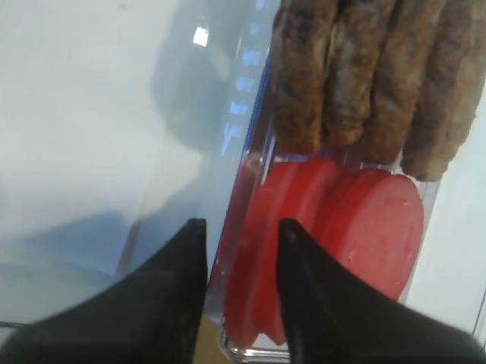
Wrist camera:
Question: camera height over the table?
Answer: Around 0.18 m

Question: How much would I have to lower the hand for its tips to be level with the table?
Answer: Around 0.07 m

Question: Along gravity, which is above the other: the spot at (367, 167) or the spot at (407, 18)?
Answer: The spot at (407, 18)

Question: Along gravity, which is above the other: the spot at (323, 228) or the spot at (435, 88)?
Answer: The spot at (435, 88)

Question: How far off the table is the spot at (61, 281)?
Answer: Around 0.00 m

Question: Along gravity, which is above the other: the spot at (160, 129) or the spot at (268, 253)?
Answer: The spot at (268, 253)

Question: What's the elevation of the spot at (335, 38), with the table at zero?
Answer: Around 0.07 m

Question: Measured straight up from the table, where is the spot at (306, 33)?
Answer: Around 0.08 m

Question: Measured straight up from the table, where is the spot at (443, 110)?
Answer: Around 0.06 m

